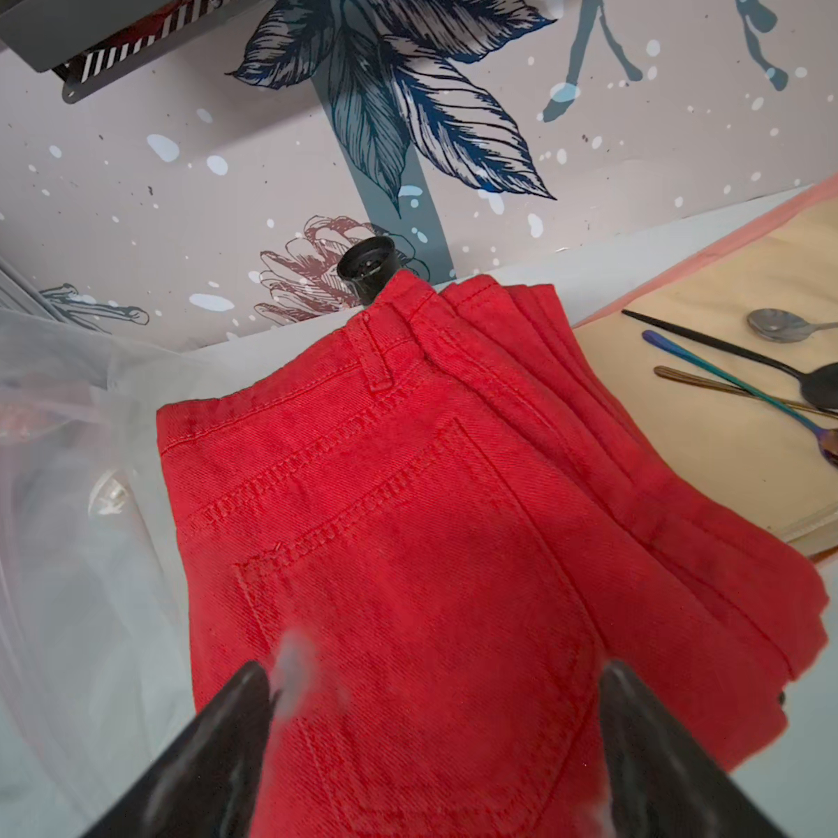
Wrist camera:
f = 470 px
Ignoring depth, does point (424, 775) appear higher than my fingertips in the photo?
no
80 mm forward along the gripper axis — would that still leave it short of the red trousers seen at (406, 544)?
yes
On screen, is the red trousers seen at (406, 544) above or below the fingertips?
above
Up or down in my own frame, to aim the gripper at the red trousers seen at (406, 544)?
down
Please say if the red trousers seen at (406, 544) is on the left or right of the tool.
left
